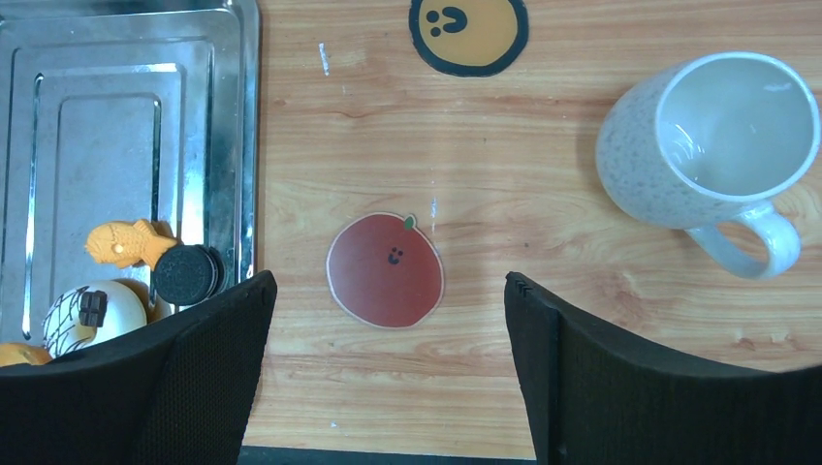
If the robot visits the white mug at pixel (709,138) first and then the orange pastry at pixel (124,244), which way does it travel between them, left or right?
left
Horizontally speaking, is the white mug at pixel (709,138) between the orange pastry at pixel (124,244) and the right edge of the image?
yes
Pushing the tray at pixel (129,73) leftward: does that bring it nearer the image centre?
no
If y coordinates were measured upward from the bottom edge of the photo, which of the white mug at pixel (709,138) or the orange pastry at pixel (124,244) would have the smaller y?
the orange pastry
